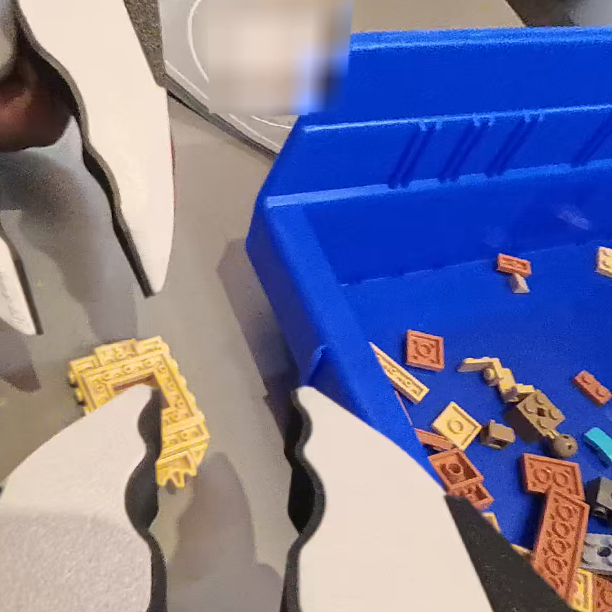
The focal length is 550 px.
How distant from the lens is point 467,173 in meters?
0.249

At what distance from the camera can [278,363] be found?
0.232 m

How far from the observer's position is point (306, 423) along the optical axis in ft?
0.369

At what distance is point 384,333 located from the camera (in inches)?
10.03

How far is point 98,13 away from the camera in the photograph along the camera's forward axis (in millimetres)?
161

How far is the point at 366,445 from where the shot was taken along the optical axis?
0.106 metres

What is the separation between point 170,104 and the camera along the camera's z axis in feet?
1.007
